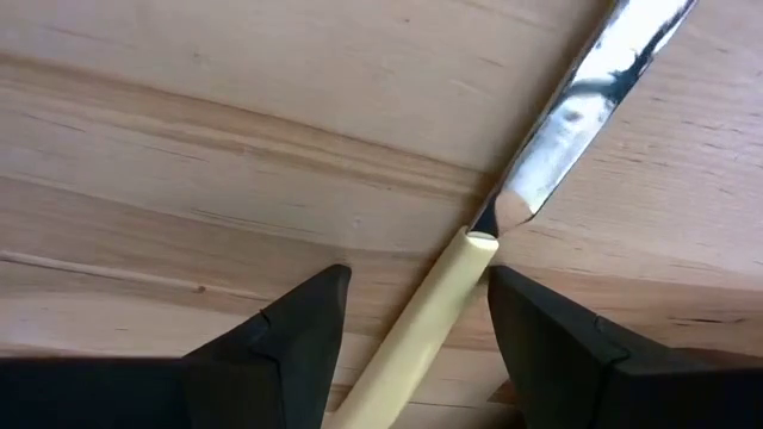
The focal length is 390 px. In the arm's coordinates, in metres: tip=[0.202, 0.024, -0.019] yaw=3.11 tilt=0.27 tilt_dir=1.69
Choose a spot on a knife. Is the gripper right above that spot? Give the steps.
Knife: pixel (459, 268)
Going straight down, the gripper lands at: (419, 285)
Offset right in the picture ~ 0.006 m
Offset up in the picture ~ 0.018 m
Picture right, in the arm's axes = (cos(yaw), sin(yaw)) = (cos(3.11), sin(3.11)) = (-1.000, 0.032)
Picture up, in the arm's axes = (-sin(yaw), cos(yaw)) = (-0.032, -1.000)
Move = offset right * picture right + offset up * picture up = 0.006 * (-1.000, 0.032) + 0.018 * (-0.032, -1.000) = (-0.007, -0.018) m
Target = tip + move = (0.202, 0.024) + (-0.007, -0.018) = (0.195, 0.006) m
Distance to move = sqrt((-0.007)**2 + (-0.018)**2) = 0.019 m
Lined up (within 0.02 m)? 0.019 < 0.02, so yes
